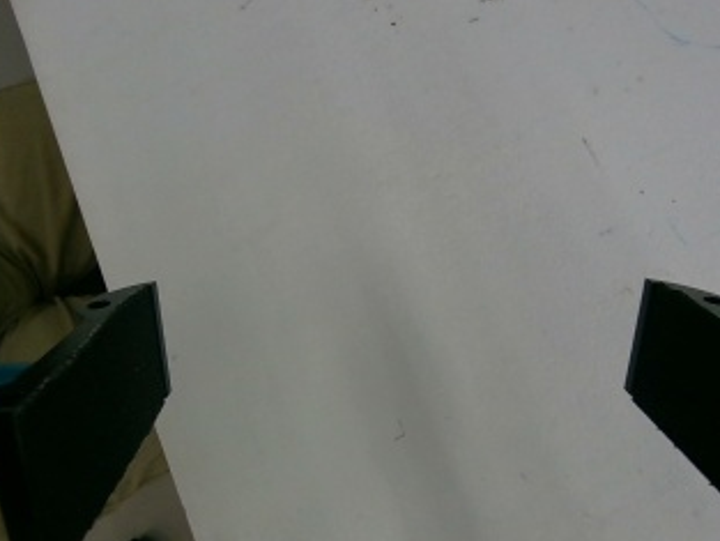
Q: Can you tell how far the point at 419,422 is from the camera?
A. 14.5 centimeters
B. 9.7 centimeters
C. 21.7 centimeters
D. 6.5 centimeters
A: C
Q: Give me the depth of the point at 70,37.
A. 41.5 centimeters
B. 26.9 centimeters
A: B
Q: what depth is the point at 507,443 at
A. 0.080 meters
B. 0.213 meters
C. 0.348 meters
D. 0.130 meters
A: B
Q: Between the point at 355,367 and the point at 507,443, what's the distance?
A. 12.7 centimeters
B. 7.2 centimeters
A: B
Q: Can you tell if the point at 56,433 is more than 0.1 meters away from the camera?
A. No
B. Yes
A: A
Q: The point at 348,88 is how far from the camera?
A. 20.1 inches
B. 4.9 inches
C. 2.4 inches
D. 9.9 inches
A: D
